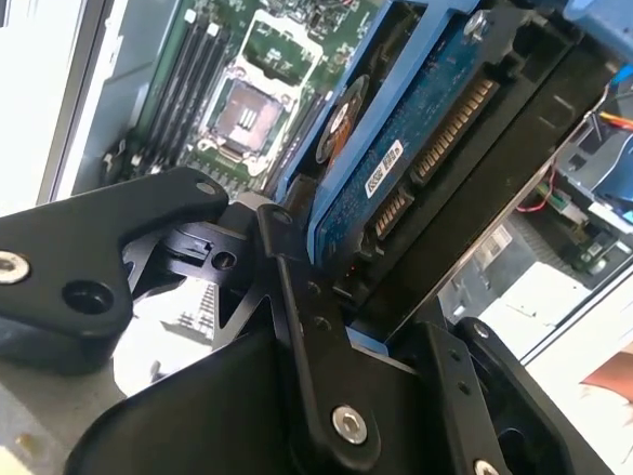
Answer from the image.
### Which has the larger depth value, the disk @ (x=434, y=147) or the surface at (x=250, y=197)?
the surface at (x=250, y=197)

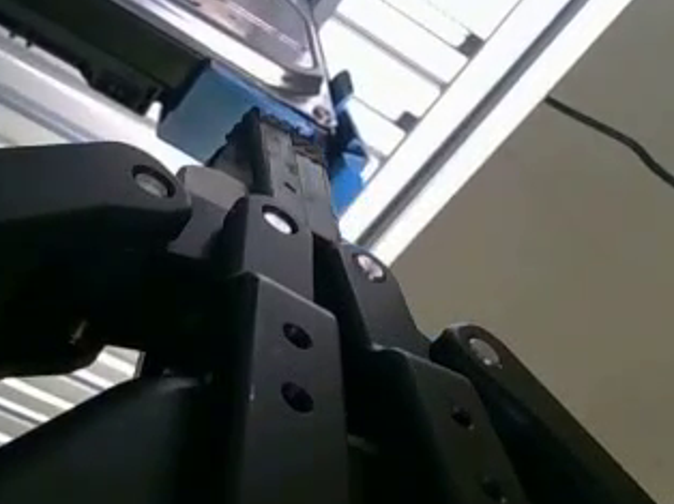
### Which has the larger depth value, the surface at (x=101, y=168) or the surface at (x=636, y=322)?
the surface at (x=636, y=322)

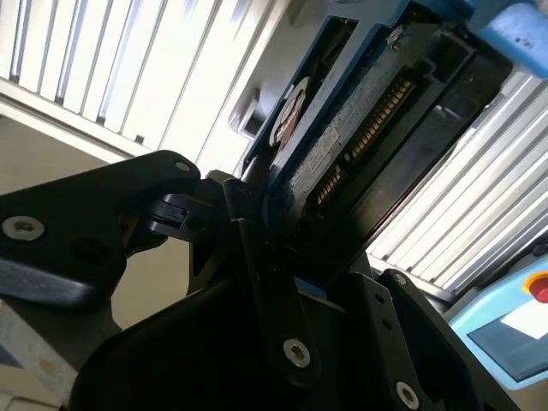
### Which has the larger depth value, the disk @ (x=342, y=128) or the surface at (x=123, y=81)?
the surface at (x=123, y=81)

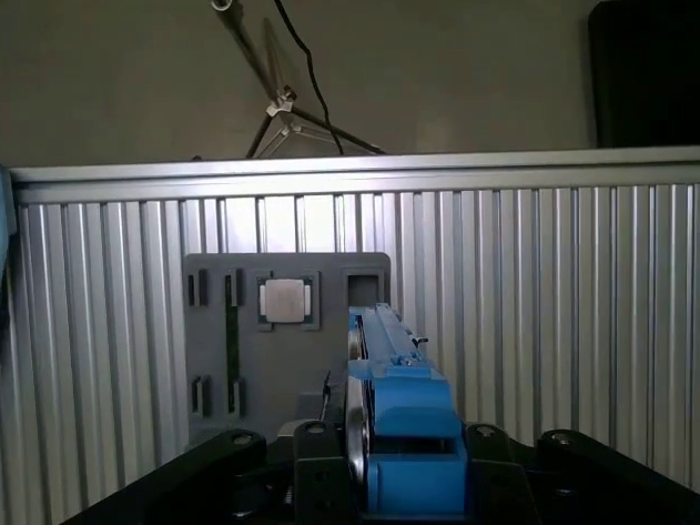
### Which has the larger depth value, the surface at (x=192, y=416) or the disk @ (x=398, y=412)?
the surface at (x=192, y=416)

